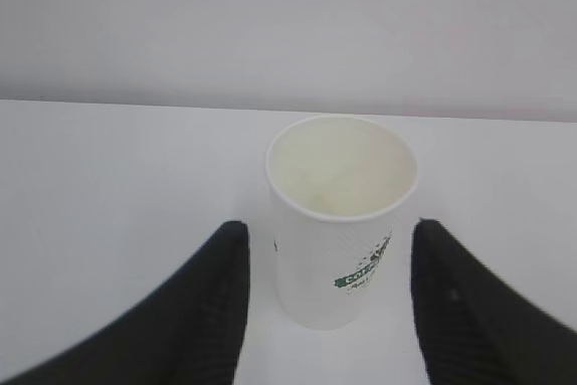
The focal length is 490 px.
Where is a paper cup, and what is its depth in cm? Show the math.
Pixel: (340, 173)
Opposite edges: (282, 302), (363, 119)
Apparent span = √((363 − 282)² + (302 − 119)²) = 200 px
True span ≈ 12.6 cm
Distance from the camera = focal length × true span ÷ apparent span = 490 × 12.6 ÷ 200 = 30.9 cm
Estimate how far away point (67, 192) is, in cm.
38.2
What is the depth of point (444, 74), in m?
0.52
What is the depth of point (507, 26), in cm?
48.4
